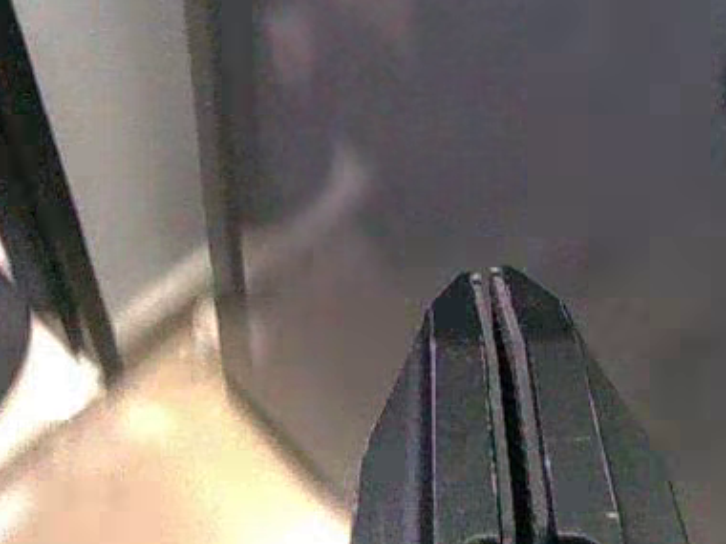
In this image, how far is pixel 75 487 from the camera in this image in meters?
0.844

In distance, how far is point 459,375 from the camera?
83mm

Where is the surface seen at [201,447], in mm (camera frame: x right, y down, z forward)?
(-172, 188, 869)

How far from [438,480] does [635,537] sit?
0.059ft

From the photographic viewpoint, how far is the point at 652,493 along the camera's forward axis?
0.240ft

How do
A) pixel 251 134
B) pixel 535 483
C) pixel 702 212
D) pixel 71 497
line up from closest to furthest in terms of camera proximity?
pixel 535 483, pixel 702 212, pixel 251 134, pixel 71 497

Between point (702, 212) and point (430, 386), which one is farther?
point (702, 212)

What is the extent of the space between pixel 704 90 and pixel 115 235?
59.5cm

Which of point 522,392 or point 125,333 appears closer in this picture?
point 522,392

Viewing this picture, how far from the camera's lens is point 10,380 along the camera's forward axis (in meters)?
0.856

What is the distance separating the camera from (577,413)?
0.079 m

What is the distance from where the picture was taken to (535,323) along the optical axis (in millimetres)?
90

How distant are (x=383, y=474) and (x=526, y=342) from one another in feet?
0.073

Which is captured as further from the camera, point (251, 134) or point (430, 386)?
point (251, 134)

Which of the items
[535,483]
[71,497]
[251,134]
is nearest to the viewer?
[535,483]

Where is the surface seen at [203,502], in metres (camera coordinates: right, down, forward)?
(-0.163, 0.238, 0.840)

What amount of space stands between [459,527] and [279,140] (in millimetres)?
426

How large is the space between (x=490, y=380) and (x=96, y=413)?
863 millimetres

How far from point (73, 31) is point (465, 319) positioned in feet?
1.730

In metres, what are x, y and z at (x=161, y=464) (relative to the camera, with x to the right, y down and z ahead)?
(-0.211, 0.203, 0.858)

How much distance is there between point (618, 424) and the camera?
0.259 feet

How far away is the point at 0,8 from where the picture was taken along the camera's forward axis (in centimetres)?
49.4

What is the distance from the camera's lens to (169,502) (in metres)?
0.839
